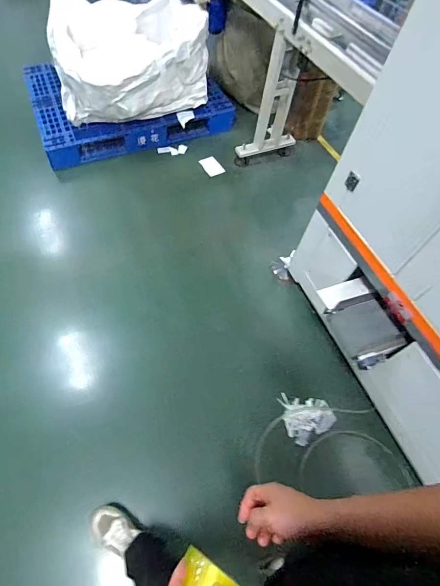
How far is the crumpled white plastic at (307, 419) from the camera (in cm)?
141.0
